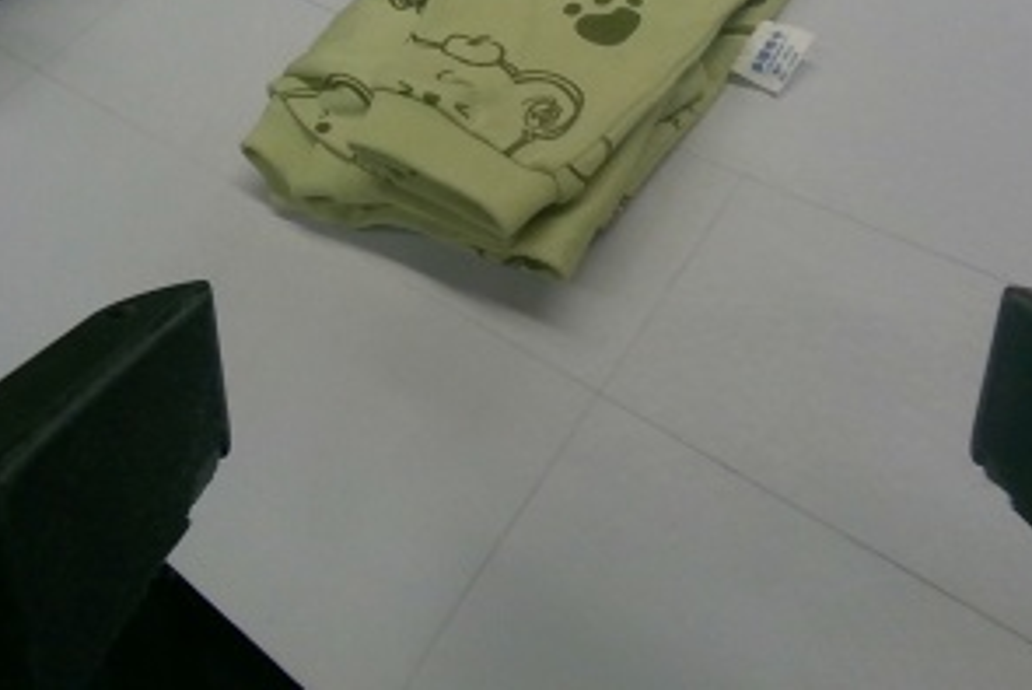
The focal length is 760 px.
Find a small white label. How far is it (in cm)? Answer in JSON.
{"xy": [778, 47], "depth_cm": 27.3}
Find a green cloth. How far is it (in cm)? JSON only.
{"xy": [488, 99], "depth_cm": 24.3}
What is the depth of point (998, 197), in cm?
23.8
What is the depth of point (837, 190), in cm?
24.9
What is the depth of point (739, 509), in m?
0.202
